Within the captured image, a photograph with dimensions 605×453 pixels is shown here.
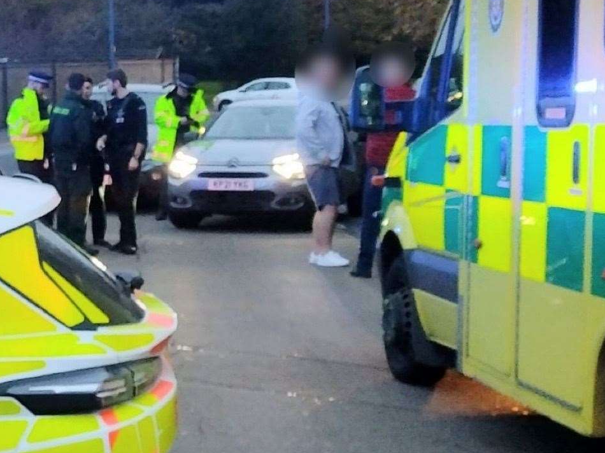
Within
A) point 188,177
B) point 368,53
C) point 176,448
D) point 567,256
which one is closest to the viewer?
point 567,256

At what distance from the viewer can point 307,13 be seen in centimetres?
5523

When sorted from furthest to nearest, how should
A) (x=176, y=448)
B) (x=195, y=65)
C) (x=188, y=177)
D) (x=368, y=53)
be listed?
(x=195, y=65)
(x=188, y=177)
(x=368, y=53)
(x=176, y=448)

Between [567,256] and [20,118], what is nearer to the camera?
[567,256]

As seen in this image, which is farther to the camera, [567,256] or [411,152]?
[411,152]

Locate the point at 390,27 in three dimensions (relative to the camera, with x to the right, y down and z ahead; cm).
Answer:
(151, -344, 2469)

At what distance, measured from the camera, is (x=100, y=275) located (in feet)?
13.4

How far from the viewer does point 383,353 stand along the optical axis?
362 inches

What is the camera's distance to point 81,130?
12.9 m

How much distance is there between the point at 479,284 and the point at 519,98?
96 cm

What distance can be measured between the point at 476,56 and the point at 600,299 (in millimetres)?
1791

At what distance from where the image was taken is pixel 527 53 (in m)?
5.99

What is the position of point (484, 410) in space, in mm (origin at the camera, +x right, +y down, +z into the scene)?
(966, 975, 7674)

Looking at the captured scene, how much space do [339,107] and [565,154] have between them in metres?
8.46

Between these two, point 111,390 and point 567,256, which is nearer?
point 111,390

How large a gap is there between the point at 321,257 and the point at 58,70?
1535 inches

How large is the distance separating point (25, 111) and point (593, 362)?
30.4 ft

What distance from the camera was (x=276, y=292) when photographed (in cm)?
1164

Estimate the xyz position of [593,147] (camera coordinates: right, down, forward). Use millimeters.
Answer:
(1070, -289, 5263)

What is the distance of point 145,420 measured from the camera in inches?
143

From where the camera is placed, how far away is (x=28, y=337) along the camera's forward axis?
3553 millimetres

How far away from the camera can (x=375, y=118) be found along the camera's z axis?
7903mm

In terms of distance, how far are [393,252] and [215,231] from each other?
26.3 ft
